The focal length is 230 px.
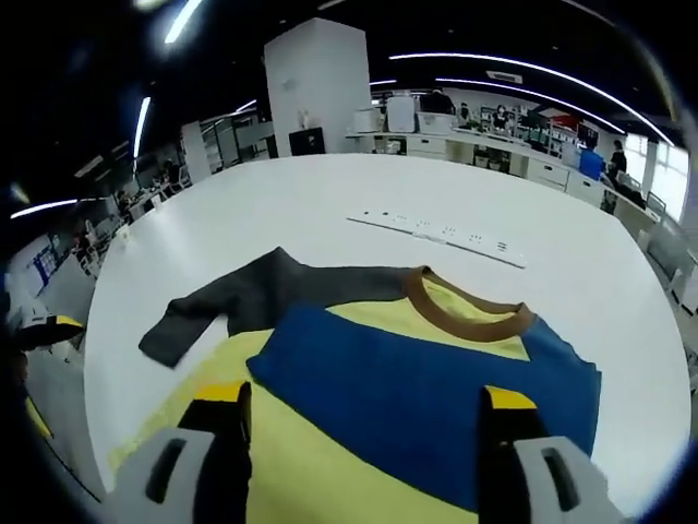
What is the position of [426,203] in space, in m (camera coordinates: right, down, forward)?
(0.132, -0.150, 0.419)

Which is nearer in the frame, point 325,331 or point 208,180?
point 325,331

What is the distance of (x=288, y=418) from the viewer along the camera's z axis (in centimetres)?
14.0

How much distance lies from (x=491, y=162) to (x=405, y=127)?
2518 millimetres

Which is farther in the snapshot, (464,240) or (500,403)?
(464,240)

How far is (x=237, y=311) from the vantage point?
0.749 ft

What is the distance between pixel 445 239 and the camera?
311 mm

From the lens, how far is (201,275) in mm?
302

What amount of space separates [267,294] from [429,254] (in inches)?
8.02

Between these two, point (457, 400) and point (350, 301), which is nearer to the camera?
point (457, 400)

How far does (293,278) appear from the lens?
250mm

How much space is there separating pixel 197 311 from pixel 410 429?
0.266 m

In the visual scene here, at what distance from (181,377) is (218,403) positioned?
6.42 inches

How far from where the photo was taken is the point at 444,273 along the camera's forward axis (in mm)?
258

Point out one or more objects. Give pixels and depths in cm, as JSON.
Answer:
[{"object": "brown collar", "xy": [469, 306], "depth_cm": 20.8}, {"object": "blue sleeve", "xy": [425, 382], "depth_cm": 15.3}, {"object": "thin white strip", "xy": [436, 233], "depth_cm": 32.7}]

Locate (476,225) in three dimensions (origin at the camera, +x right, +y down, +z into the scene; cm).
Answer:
(19.5, -9.2, 34.2)

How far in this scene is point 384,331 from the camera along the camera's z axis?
0.195 meters

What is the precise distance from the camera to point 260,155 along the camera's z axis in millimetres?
4504
